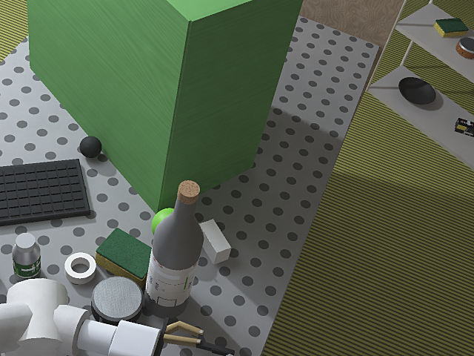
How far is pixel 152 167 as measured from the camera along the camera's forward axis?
1266 millimetres

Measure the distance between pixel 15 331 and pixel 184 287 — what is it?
0.27 m

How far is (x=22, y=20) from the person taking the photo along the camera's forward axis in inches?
106.87

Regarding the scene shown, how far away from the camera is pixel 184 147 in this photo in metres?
1.22

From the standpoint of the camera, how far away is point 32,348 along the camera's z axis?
102.9cm

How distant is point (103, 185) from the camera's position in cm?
135.3

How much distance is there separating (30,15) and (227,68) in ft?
1.64

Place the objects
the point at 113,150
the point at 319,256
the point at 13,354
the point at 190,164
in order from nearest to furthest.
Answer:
the point at 13,354 → the point at 190,164 → the point at 113,150 → the point at 319,256

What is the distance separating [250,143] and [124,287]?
1.252 feet

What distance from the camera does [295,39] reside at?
5.770 feet

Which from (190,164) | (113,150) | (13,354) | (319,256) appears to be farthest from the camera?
(319,256)

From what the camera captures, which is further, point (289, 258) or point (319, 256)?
point (319, 256)

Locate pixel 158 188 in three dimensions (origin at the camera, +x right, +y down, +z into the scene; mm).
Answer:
(-141, 18, 1277)

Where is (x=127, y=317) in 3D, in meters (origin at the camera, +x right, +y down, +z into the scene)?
(-0.178, 0.225, 1.146)

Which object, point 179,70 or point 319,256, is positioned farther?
point 319,256

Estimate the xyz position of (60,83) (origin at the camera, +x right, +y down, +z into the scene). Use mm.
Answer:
(-356, -190, 1429)

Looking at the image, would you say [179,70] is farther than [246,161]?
No

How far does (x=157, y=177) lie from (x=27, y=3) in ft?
1.49

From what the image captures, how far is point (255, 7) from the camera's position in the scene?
42.20 inches

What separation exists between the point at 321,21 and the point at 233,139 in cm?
63.7

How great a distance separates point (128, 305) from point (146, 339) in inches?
5.32

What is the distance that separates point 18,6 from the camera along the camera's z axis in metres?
2.76

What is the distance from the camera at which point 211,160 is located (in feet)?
4.32
